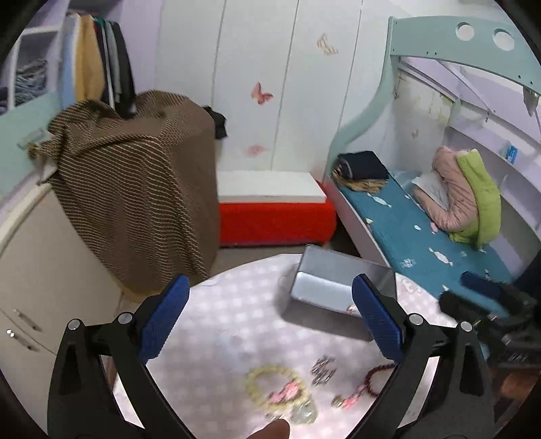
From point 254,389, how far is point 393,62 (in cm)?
162.4

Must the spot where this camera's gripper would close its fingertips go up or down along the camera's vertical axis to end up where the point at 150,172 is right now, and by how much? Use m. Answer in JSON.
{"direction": "up", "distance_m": 0.145}

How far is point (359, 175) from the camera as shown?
1.12 metres

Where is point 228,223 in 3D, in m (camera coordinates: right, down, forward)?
(-0.232, 0.034, 1.108)

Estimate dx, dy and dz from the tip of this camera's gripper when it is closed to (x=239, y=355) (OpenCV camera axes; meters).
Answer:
(-0.039, 0.138, 0.085)

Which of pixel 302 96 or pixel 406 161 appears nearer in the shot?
pixel 302 96

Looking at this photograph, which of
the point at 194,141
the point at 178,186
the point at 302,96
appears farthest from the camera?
the point at 302,96

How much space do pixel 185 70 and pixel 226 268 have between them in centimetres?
115.9

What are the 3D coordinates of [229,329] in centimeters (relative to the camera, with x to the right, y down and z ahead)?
(-5.5, 14.9, 24.3)

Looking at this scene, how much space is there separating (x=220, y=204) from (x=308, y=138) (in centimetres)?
68.6

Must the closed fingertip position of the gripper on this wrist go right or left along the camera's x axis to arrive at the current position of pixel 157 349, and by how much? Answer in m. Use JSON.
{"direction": "left", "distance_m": 0.047}

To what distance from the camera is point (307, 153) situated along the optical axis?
4.283 ft

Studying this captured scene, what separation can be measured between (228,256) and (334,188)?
0.79 meters

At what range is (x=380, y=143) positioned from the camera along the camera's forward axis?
1299 mm

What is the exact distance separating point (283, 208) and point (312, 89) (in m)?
0.73

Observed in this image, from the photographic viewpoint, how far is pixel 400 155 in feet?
4.49

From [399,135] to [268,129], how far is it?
0.99m

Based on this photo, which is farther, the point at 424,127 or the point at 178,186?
the point at 424,127

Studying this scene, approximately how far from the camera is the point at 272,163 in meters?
1.32

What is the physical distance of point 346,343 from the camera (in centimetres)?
23.5

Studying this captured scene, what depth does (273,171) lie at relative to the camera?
4.418 feet

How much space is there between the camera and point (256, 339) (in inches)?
9.29

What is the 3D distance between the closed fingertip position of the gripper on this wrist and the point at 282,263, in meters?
0.22

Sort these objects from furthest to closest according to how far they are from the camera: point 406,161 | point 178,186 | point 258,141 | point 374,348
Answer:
1. point 406,161
2. point 258,141
3. point 178,186
4. point 374,348

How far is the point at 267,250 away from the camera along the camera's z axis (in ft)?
4.23

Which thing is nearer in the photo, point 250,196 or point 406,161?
point 250,196

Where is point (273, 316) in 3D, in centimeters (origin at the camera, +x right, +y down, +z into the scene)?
(0.3, 13.9, 26.6)
